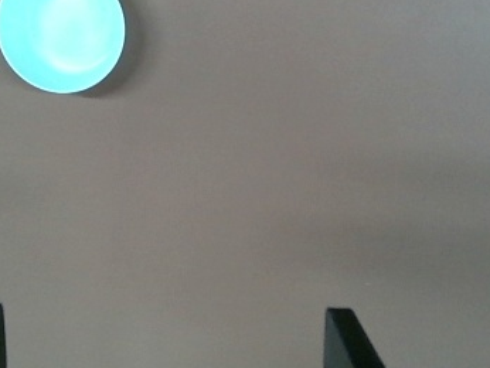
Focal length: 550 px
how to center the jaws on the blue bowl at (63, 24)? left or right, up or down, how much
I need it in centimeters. left 12.5, then up 11.0
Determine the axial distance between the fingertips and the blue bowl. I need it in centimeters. 38.7
